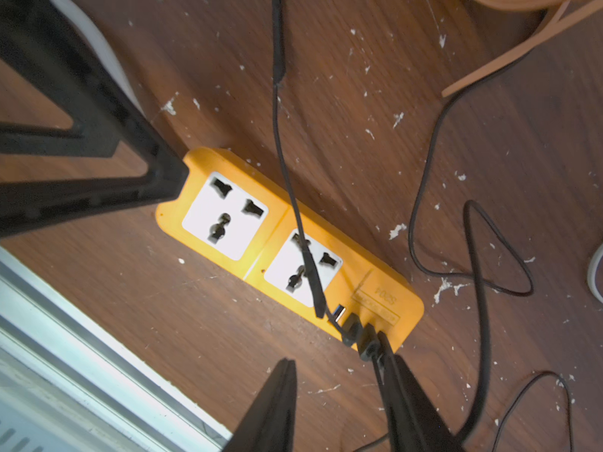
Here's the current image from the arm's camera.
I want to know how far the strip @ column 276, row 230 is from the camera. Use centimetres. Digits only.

14

